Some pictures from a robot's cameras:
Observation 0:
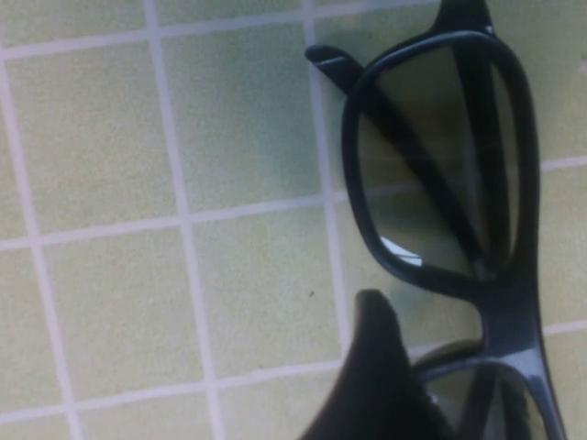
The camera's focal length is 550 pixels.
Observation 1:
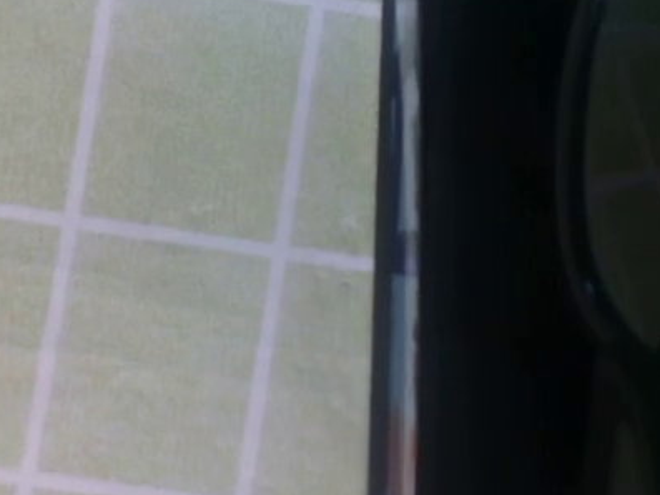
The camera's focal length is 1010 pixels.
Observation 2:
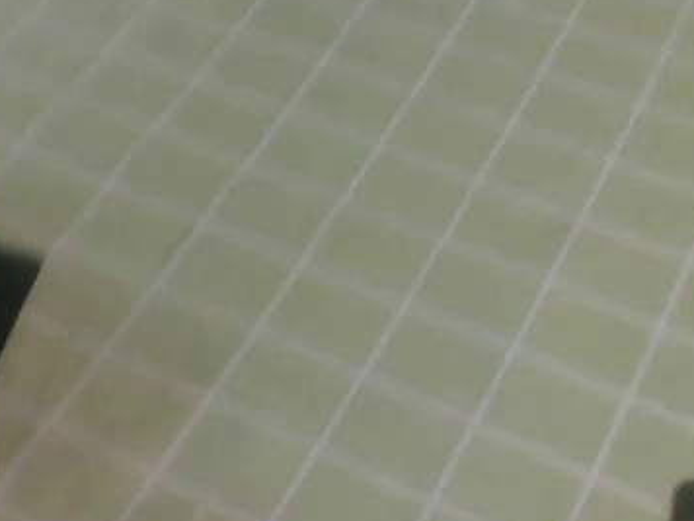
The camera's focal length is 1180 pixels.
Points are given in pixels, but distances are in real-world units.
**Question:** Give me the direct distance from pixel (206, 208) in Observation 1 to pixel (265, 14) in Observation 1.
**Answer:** About 4.1 centimeters.

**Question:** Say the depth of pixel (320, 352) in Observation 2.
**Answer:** About 50.0 centimeters.

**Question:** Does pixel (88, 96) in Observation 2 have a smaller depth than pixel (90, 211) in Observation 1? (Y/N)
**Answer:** N.

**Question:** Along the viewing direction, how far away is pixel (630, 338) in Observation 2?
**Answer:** About 50.7 centimeters.

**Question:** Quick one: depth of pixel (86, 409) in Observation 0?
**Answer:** About 16.1 centimeters.

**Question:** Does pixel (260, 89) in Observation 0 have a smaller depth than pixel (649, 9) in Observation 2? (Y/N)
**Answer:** Y.

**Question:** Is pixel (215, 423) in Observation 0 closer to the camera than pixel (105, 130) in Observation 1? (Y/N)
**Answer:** Y.

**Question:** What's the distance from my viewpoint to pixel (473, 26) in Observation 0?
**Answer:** About 15.2 centimeters.

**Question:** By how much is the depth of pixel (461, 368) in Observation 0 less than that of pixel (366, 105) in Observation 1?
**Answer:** 3.6 centimeters.

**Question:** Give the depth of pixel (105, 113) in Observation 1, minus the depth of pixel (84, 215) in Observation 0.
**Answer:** 4.5 centimeters.

